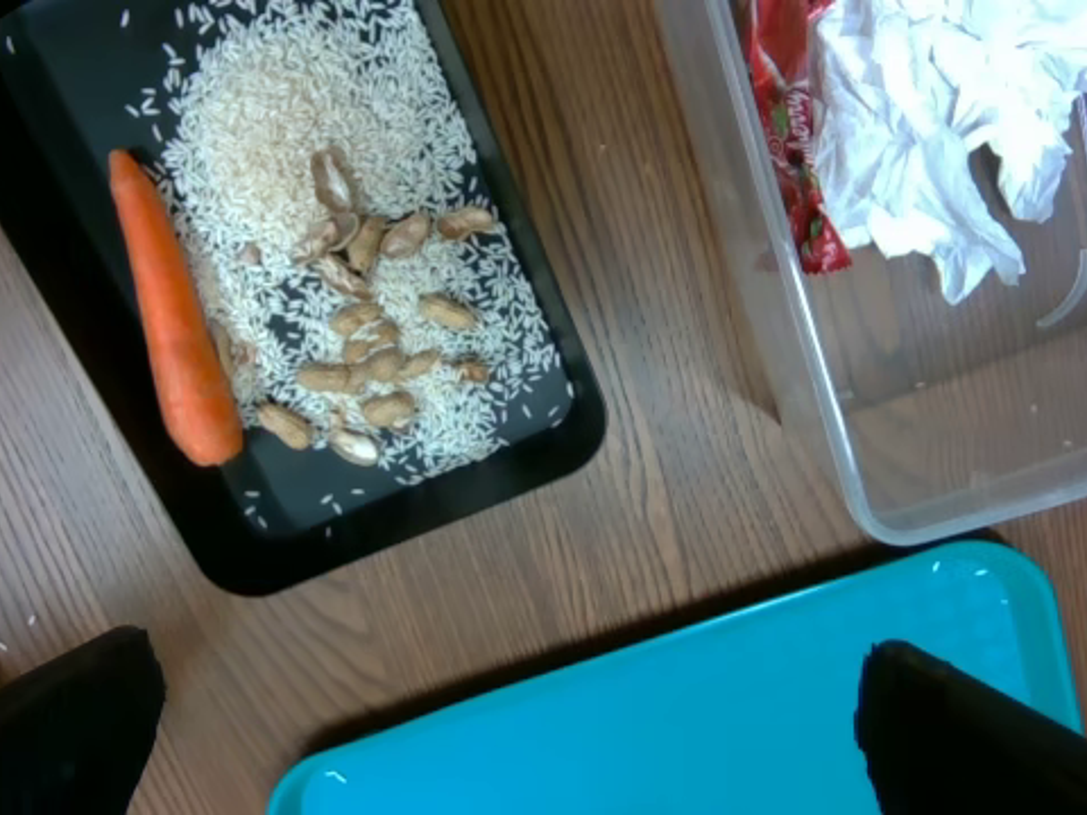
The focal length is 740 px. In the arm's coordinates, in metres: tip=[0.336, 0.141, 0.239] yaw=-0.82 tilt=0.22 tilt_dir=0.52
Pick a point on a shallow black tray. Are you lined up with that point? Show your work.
Shallow black tray: at (44, 184)
Spot straight below the gripper: (483, 356)
Error right in the image ≈ -0.182 m
Error up in the image ≈ 0.073 m
Image right, in the arm's axes = (cos(yaw), sin(yaw)) = (cos(-0.82), sin(-0.82)) = (0.682, -0.731)
Image up, in the arm's axes = (-sin(yaw), cos(yaw)) = (0.731, 0.682)
Move = error right · image right + error up · image up = -0.182 · (0.682, -0.731) + 0.073 · (0.731, 0.682) = (-0.071, 0.183) m
Target = tip + move = (0.336, 0.141) + (-0.071, 0.183) = (0.265, 0.324) m
Distance to move = √((-0.071)² + 0.183²) = 0.196 m
Lined up (within 0.02 m)? 0.196 ≥ 0.02, so no
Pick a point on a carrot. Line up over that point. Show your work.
Carrot: at (195, 395)
Spot straight below the gripper: (483, 356)
Error right in the image ≈ -0.121 m
Error up in the image ≈ -0.013 m
Image right, in the arm's axes = (cos(yaw), sin(yaw)) = (cos(-0.82), sin(-0.82)) = (0.682, -0.731)
Image up, in the arm's axes = (-sin(yaw), cos(yaw)) = (0.731, 0.682)
Move = error right · image right + error up · image up = -0.121 · (0.682, -0.731) + (-0.013) · (0.731, 0.682) = (-0.092, 0.080) m
Target = tip + move = (0.336, 0.141) + (-0.092, 0.080) = (0.244, 0.221) m
Distance to move = √((-0.092)² + 0.080²) = 0.122 m
Lined up before the move (within 0.02 m)? 0.122 ≥ 0.02, so no
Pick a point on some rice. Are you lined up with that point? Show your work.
Rice: at (315, 78)
Spot straight below the gripper: (483, 356)
Error right in the image ≈ -0.068 m
Error up in the image ≈ 0.115 m
Image right, in the arm's axes = (cos(yaw), sin(yaw)) = (cos(-0.82), sin(-0.82)) = (0.682, -0.731)
Image up, in the arm's axes = (-sin(yaw), cos(yaw)) = (0.731, 0.682)
Move = error right · image right + error up · image up = -0.068 · (0.682, -0.731) + 0.115 · (0.731, 0.682) = (0.038, 0.128) m
Target = tip + move = (0.336, 0.141) + (0.038, 0.128) = (0.374, 0.269) m
Distance to move = √(0.038² + 0.128²) = 0.134 m
Lined up (within 0.02 m)? 0.134 ≥ 0.02, so no
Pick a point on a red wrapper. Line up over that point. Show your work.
Red wrapper: at (789, 143)
Spot straight below the gripper: (483, 356)
Error right in the image ≈ 0.112 m
Error up in the image ≈ 0.088 m
Image right, in the arm's axes = (cos(yaw), sin(yaw)) = (cos(-0.82), sin(-0.82)) = (0.682, -0.731)
Image up, in the arm's axes = (-sin(yaw), cos(yaw)) = (0.731, 0.682)
Move = error right · image right + error up · image up = 0.112 · (0.682, -0.731) + 0.088 · (0.731, 0.682) = (0.141, -0.022) m
Target = tip + move = (0.336, 0.141) + (0.141, -0.022) = (0.477, 0.119) m
Distance to move = √(0.141² + (-0.022)²) = 0.143 m
Lined up before the move (within 0.02 m)? 0.143 ≥ 0.02, so no
